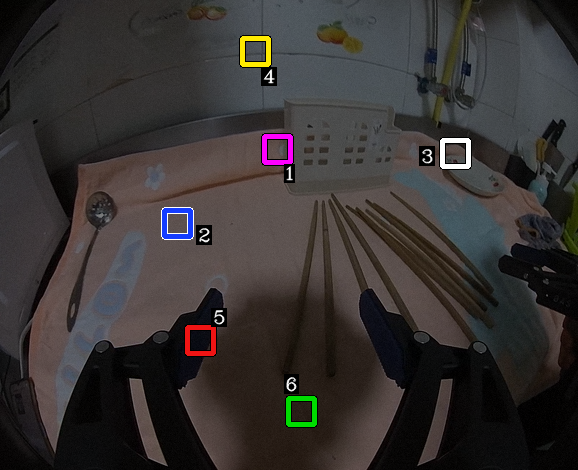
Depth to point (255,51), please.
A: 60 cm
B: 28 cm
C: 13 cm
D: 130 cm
B: 28 cm
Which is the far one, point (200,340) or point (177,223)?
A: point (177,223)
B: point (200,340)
A: point (177,223)
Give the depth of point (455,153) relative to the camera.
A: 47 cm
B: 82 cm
A: 47 cm
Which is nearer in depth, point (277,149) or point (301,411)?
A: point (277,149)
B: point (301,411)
B: point (301,411)
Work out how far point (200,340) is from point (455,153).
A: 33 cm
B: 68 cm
B: 68 cm
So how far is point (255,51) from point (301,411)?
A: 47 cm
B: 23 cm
A: 47 cm
